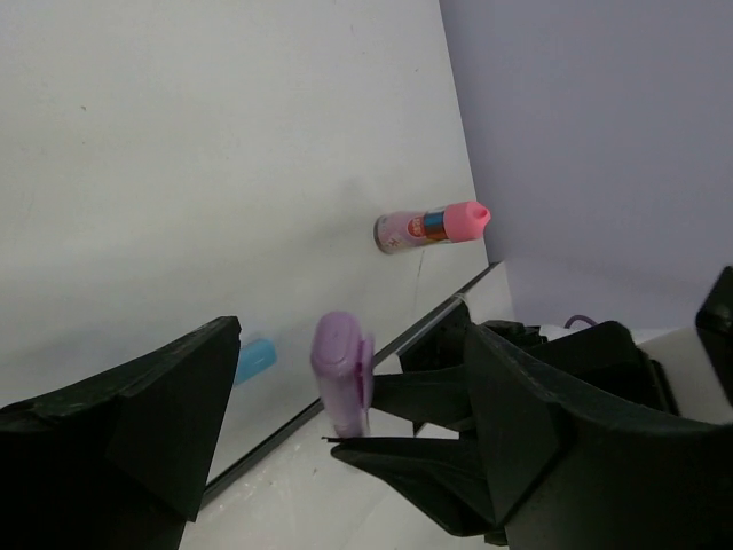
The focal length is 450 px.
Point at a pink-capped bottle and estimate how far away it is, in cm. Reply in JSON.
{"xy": [459, 222], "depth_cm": 46.4}
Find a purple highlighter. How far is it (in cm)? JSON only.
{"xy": [341, 355], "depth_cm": 13.7}
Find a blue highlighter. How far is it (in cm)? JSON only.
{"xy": [258, 355], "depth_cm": 36.9}
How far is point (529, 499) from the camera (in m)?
0.086
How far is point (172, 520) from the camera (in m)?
0.100
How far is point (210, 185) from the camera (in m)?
0.360
